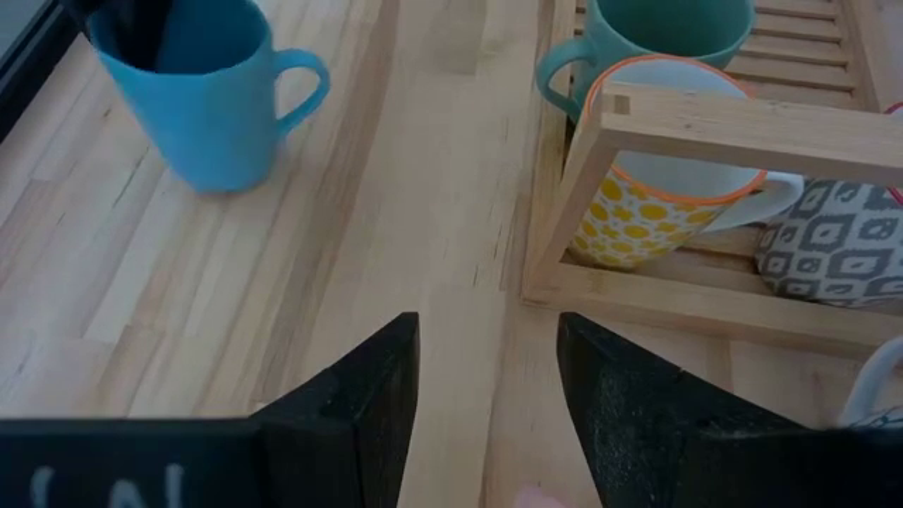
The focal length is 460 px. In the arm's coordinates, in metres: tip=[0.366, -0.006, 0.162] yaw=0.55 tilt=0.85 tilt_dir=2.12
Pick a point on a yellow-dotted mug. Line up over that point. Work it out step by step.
Yellow-dotted mug: at (663, 198)
Where the gripper would land: (475, 436)
Error right in the picture ≈ 0.078 m
Error up in the picture ≈ 0.079 m
Picture right, in the arm's axes = (cos(yaw), sin(yaw)) = (cos(0.55), sin(0.55)) = (0.853, 0.523)
Picture up, in the arm's axes = (-sin(yaw), cos(yaw)) = (-0.523, 0.853)
Move = error right · picture right + error up · picture up = 0.078 · (0.853, 0.523) + 0.079 · (-0.523, 0.853) = (0.025, 0.108) m
New position = tip + move = (0.366, -0.006) + (0.025, 0.108) = (0.391, 0.102) m
Distance to move = √(0.025² + 0.108²) = 0.111 m
Lined up before moving (within 0.02 m)? 0.111 ≥ 0.02, so no
